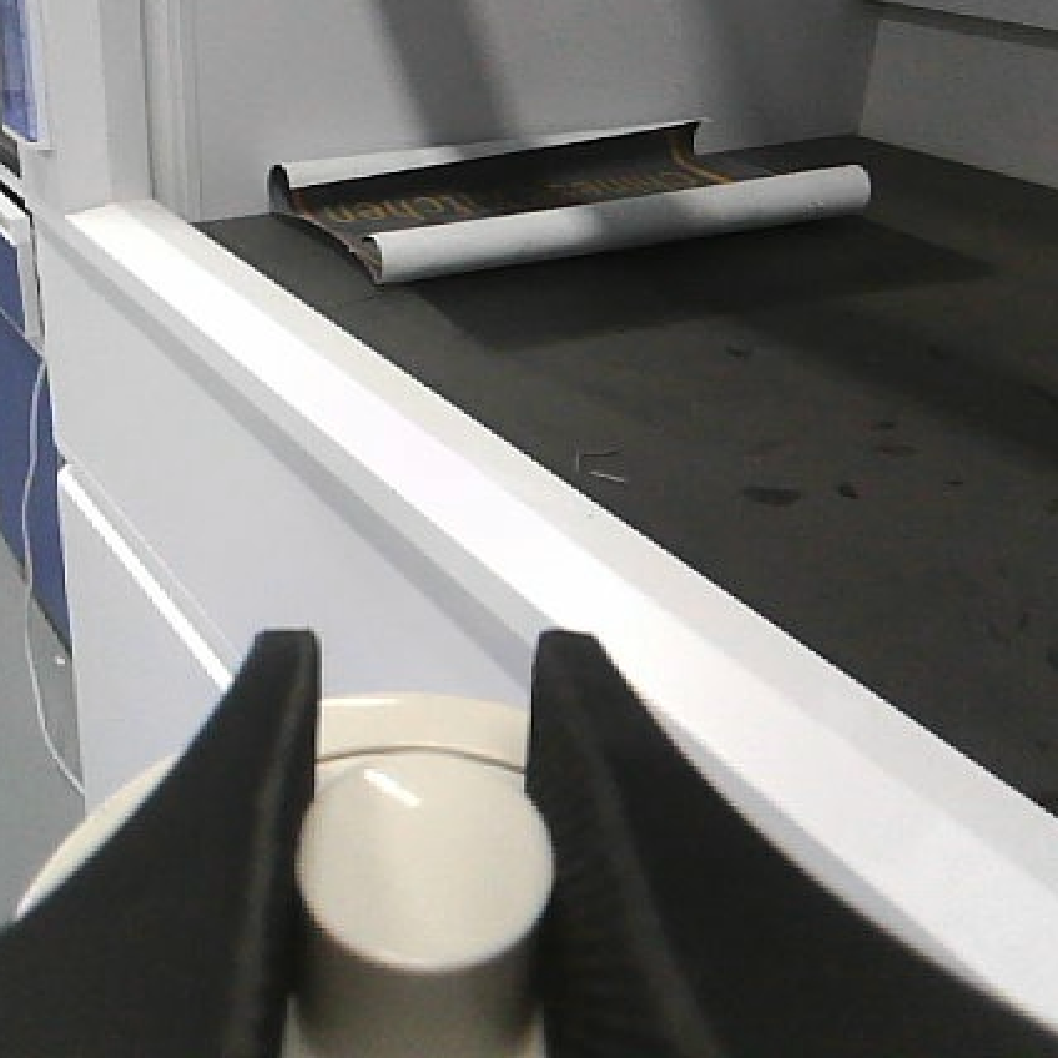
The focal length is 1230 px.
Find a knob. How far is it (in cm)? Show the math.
Position in the image: (420, 874)
Opposite edges: (304, 903), (541, 907)
Size in the image = sqrt((541 - 304)**2 + (907 - 903)**2) = 237 px
Actual size ~ 1.5 cm
Distance = focal length * actual size / size in the image = 1230 * 1.5 / 237 = 7.8 cm
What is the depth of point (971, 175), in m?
1.101
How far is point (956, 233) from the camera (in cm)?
94.2
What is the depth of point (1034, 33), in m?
1.057
